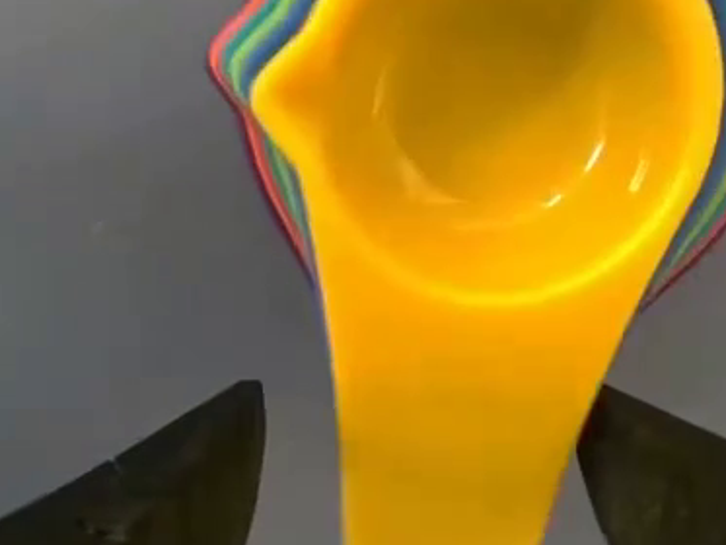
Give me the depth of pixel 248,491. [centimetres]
roughly 9.3 centimetres

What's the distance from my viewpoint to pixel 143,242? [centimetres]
roughly 16.9 centimetres

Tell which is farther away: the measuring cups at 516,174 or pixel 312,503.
pixel 312,503

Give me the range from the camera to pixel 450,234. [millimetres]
roughly 90 millimetres

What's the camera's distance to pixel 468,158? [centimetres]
roughly 9.0 centimetres

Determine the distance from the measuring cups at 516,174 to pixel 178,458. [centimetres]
roughly 5.8 centimetres

